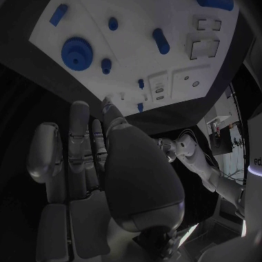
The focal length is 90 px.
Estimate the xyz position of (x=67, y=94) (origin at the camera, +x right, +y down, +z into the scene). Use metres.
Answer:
(-0.187, -0.091, 0.230)

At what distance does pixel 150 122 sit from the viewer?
527 millimetres

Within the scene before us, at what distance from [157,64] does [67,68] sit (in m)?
0.20

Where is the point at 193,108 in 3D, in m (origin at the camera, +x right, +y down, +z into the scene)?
(0.311, -0.091, 0.405)

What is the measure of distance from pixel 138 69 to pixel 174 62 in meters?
0.09

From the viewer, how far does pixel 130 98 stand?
309mm

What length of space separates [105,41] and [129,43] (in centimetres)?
4.3

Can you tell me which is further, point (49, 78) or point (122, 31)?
point (49, 78)

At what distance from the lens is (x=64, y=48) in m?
0.11

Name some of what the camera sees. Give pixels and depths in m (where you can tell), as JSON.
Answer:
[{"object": "board", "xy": [132, 11]}, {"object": "gear", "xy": [77, 52], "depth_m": 0.121}]

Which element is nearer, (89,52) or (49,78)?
(89,52)

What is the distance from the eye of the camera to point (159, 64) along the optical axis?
197 millimetres

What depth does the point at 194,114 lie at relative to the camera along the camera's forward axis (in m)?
0.48

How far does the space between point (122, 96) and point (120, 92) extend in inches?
0.89

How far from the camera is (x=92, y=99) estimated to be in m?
0.28

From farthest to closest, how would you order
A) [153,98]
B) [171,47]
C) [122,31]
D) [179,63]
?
[153,98] → [179,63] → [171,47] → [122,31]

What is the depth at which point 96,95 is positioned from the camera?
10.36 inches

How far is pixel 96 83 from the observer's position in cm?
22.2
